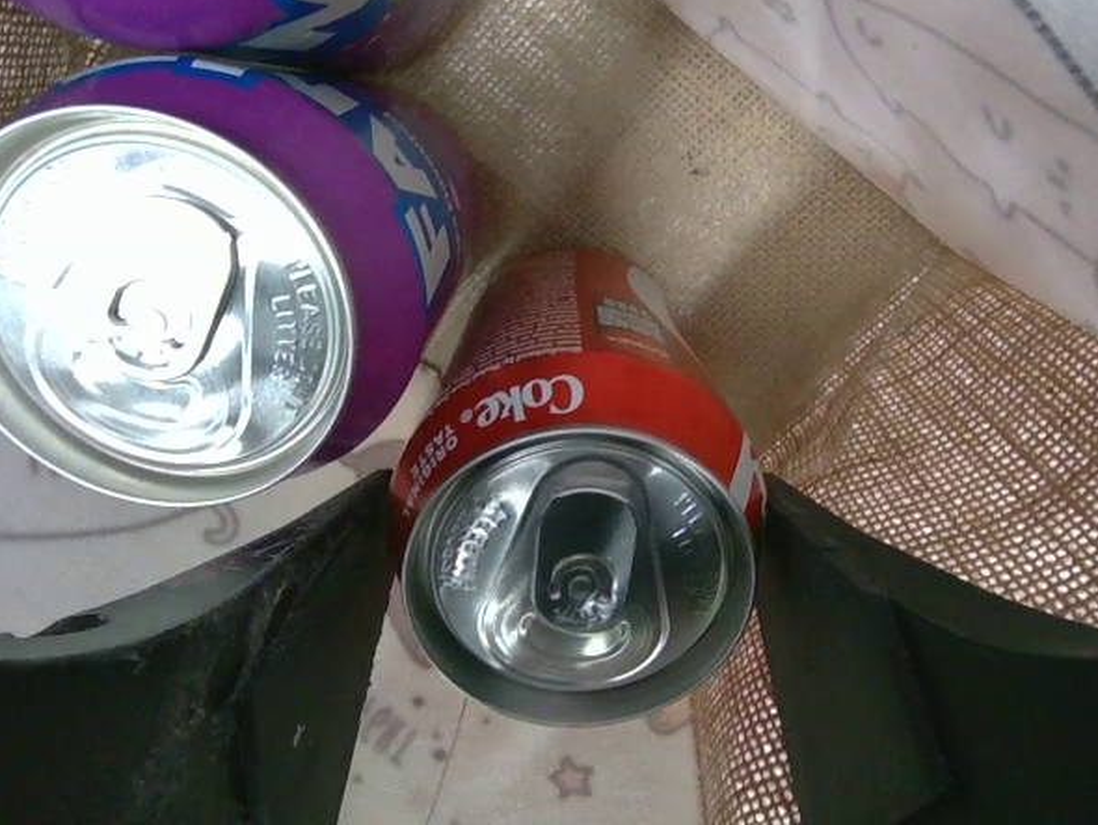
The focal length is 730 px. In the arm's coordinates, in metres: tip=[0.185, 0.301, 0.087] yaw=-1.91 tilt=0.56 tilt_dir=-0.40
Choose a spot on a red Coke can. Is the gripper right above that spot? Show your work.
Red Coke can: at (577, 565)
Going straight down, the gripper lands at: (573, 483)
Gap right in the image ≈ 0.000 m
Gap up in the image ≈ 0.007 m, ignoring height (the point only appears below the landing spot because of the viewpoint)
Image right, in the arm's axes = (cos(yaw), sin(yaw)) = (cos(-1.91), sin(-1.91)) = (-0.333, -0.943)
Image up, in the arm's axes = (-sin(yaw), cos(yaw)) = (0.943, -0.333)
Move = gap right * image right + gap up * image up = 0.000 * (-0.333, -0.943) + 0.007 * (0.943, -0.333) = (0.007, -0.002) m
Goal = tip + move = (0.185, 0.301) + (0.007, -0.002) = (0.192, 0.299) m
Distance to move = sqrt(0.007^2 + (-0.002)^2) = 0.007 m
Lined up (within 0.02 m)? 0.007 < 0.02, so yes
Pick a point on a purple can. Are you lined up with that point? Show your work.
Purple can: at (183, 304)
Going straight down, the gripper lands at: (573, 483)
Gap right in the image ≈ -0.052 m
Gap up in the image ≈ 0.045 m
Image right, in the arm's axes = (cos(yaw), sin(yaw)) = (cos(-1.91), sin(-1.91)) = (-0.333, -0.943)
Image up, in the arm's axes = (-sin(yaw), cos(yaw)) = (0.943, -0.333)
Move = gap right * image right + gap up * image up = -0.052 * (-0.333, -0.943) + 0.045 * (0.943, -0.333) = (0.060, 0.034) m
Goal = tip + move = (0.185, 0.301) + (0.060, 0.034) = (0.245, 0.335) m
Distance to move = sqrt(0.060^2 + 0.034^2) = 0.069 m
Lined up (within 0.02 m)? 0.069 >= 0.02, so no
